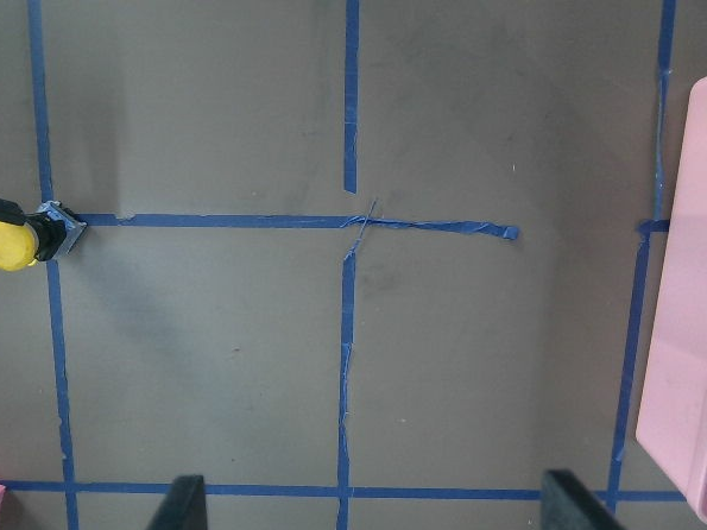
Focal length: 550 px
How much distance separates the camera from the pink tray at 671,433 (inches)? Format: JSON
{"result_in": 16.2}
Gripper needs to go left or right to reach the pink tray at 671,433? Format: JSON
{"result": "right"}
